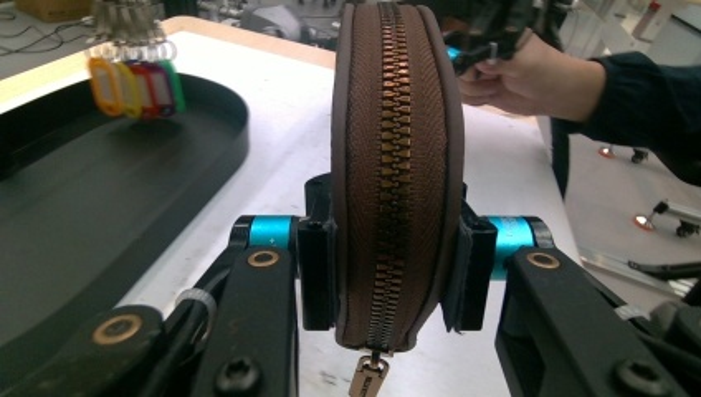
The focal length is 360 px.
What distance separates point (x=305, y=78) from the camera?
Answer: 45.2 cm
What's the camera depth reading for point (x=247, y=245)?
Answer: 8.6 cm
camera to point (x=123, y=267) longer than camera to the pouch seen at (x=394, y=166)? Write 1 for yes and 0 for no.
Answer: 1
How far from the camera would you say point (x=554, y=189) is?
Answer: 35.7 cm
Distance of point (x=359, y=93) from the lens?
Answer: 7.6 cm
